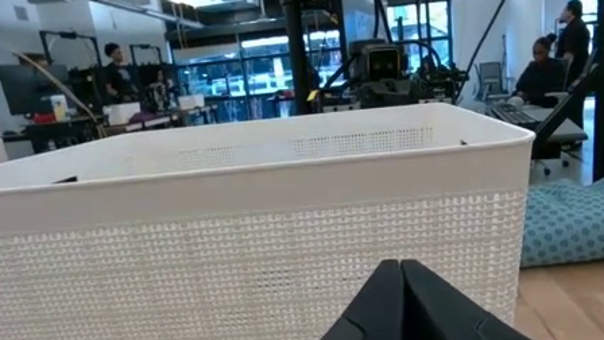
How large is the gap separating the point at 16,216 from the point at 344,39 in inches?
36.10

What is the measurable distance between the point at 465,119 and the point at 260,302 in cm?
22.8

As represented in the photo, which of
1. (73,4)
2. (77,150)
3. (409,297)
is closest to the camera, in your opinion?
(409,297)

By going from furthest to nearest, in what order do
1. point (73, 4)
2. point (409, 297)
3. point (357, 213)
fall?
point (73, 4) → point (357, 213) → point (409, 297)

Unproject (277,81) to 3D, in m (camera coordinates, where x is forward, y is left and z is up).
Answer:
(5.284, 0.273, 1.032)

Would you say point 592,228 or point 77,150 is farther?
point 592,228

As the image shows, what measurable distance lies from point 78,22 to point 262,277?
573.1 cm

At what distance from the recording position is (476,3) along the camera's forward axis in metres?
4.968

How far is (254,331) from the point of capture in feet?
0.810

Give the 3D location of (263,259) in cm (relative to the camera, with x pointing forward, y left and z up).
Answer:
(23.4, 2.0, -4.8)

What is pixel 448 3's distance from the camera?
4.995m

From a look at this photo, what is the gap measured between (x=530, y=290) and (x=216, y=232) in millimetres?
396

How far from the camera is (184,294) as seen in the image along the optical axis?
244 mm

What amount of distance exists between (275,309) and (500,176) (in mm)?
140

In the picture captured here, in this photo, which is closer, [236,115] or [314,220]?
[314,220]

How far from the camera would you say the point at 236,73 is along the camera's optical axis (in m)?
5.324

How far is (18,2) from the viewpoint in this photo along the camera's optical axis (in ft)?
16.101

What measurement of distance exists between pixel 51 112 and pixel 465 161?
4.292 metres

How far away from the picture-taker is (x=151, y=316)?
0.250m

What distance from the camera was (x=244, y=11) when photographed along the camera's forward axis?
17.831 feet

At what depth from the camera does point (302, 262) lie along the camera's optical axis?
232mm

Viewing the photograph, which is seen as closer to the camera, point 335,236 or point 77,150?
point 335,236

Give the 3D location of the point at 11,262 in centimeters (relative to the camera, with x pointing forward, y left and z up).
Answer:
(24.6, 15.2, -4.9)
